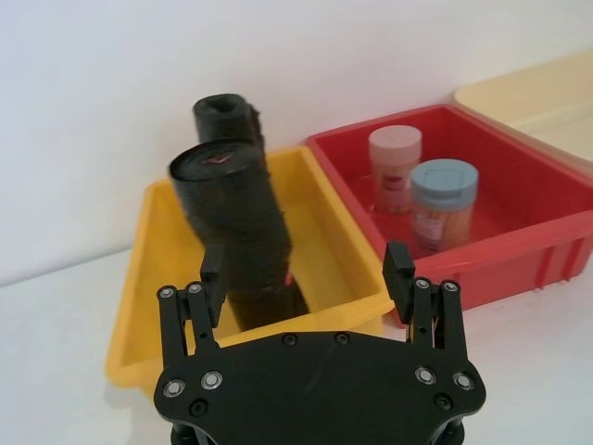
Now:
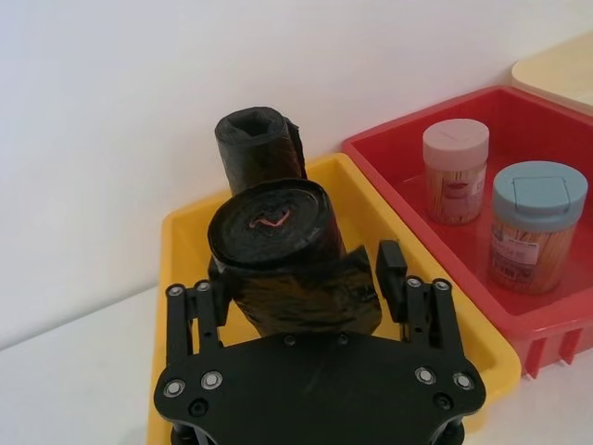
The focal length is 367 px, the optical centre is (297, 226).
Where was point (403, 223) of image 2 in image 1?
[340, 199]
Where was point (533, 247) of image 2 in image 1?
[437, 223]
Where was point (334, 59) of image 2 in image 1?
[303, 67]
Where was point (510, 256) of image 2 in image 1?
[423, 233]
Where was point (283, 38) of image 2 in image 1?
[261, 45]
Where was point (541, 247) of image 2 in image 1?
[443, 224]
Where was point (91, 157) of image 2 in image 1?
[89, 126]
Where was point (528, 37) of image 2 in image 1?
[470, 67]
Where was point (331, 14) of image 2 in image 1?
[302, 30]
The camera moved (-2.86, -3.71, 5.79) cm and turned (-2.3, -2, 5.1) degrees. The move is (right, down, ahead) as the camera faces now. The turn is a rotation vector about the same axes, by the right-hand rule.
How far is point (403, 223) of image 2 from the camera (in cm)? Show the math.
In image 1: (340, 199)
Lens distortion: small
Corrected for the turn = (340, 199) rotated by (2.3, 2, -5.1) degrees = (350, 180)
Shift in x = 350 - 403 = -53 px
Pixels from centre = 350 - 297 = 53 px
Depth = (focal length · move right - pixels from centre · move ahead) / shift = (367 · (-2.86) - 53 · 5.79) / (-53) = (-1049.62 - 306.87) / (-53) = -1356.49 / (-53) = 25.6 cm
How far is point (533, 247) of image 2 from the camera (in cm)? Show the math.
In image 1: (437, 223)
Lens distortion: small
Corrected for the turn = (437, 223) rotated by (2.3, 2, -5.1) degrees = (451, 195)
Shift in x = 451 - 533 = -82 px
Pixels from centre = 451 - 297 = 154 px
Depth = (focal length · move right - pixels from centre · move ahead) / shift = (367 · (-2.86) - 154 · 5.79) / (-82) = (-1049.62 - 891.66) / (-82) = -1941.28 / (-82) = 23.7 cm
